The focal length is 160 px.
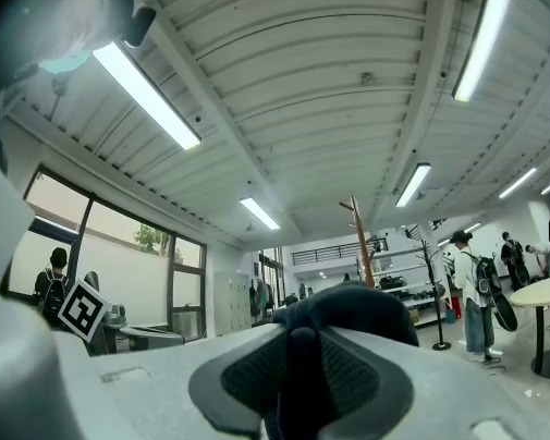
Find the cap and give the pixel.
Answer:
[460,236]

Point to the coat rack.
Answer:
(362, 241)

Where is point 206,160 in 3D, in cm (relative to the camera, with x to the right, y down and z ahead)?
(-91.6, -79.2, 216.2)

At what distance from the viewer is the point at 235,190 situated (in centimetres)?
277.6

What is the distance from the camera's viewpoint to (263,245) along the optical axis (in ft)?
15.703

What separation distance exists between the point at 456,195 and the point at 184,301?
6.764 metres

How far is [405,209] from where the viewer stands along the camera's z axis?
136.88 inches

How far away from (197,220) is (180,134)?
2.398m

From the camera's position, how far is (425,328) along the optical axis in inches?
81.98

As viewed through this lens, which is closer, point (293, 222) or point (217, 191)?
point (217, 191)

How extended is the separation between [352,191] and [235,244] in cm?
336.8

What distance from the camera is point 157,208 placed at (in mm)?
2713

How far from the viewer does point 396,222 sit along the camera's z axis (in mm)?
3784

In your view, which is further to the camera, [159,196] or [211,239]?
[211,239]

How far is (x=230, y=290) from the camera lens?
3.421 meters

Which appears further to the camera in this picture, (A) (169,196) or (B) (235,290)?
(B) (235,290)

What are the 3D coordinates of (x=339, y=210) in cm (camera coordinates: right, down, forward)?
(142.5, -23.2, 352.2)

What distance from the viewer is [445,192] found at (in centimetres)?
264.2

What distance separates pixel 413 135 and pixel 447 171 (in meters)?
1.639
